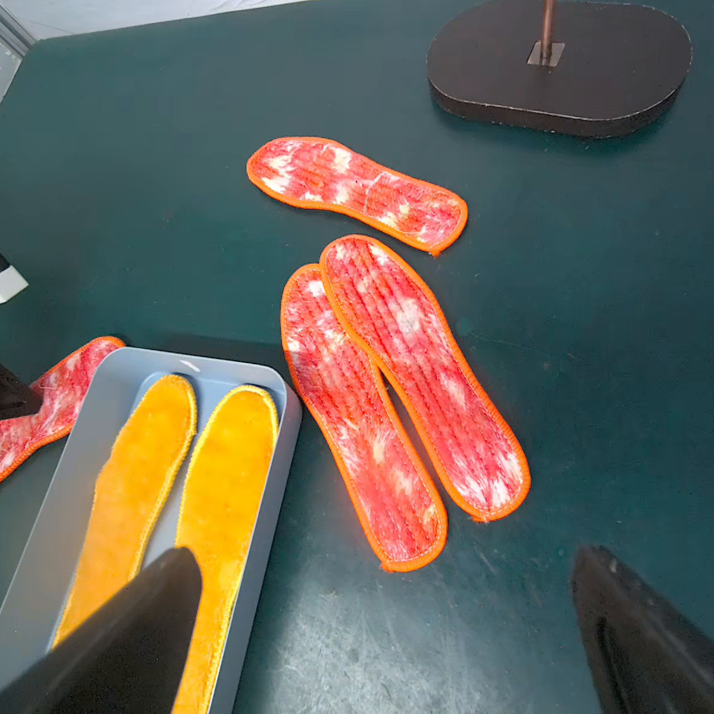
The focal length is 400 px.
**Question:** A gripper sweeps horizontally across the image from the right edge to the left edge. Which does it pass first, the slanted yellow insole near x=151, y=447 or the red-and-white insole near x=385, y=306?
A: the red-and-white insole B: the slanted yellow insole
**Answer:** A

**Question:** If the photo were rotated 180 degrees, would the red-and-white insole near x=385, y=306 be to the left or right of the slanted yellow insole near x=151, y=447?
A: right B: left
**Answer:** B

